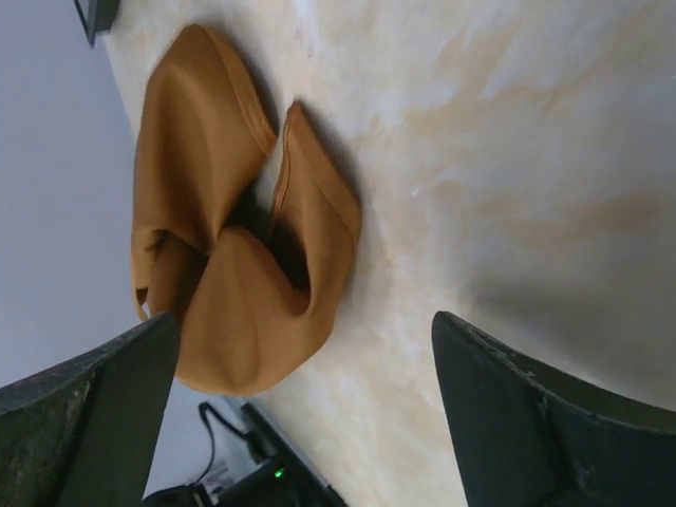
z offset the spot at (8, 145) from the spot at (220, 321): 21.4 cm
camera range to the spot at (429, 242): 15.4 cm
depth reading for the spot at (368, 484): 27.7 cm
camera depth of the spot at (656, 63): 8.6 cm
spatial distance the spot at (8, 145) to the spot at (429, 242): 48.9 cm
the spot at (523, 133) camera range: 11.2 cm
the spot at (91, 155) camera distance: 49.9 cm
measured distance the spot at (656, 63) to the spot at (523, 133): 3.0 cm
